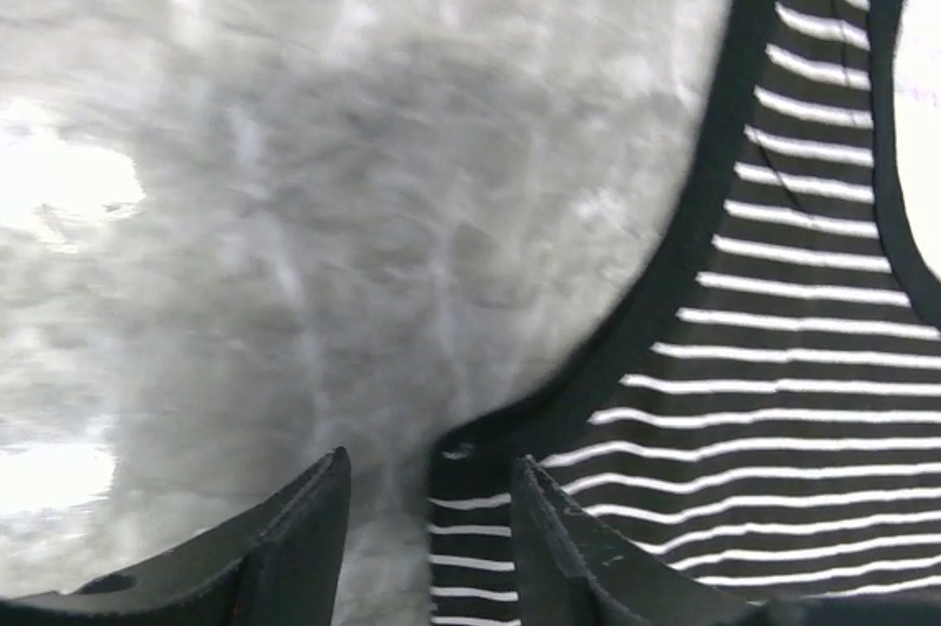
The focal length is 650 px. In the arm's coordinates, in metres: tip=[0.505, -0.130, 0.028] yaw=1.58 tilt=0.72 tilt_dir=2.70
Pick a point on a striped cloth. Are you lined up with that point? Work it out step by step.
Striped cloth: at (783, 447)
Going straight down, the gripper lands at: (414, 456)
Error right in the picture ≈ 0.119 m
Error up in the picture ≈ -0.011 m
Picture right, in the arm's axes = (cos(yaw), sin(yaw)) = (cos(1.58), sin(1.58)) = (-0.009, 1.000)
Picture up, in the arm's axes = (-sin(yaw), cos(yaw)) = (-1.000, -0.009)
Move = error right × picture right + error up × picture up = 0.119 × (-0.009, 1.000) + (-0.011) × (-1.000, -0.009) = (0.010, 0.119) m
Target = tip + move = (0.505, -0.130) + (0.010, 0.119) = (0.515, -0.011) m
Length of the move = √(0.010² + 0.119²) = 0.119 m
Lined up (within 0.02 m)? 0.119 ≥ 0.02, so no
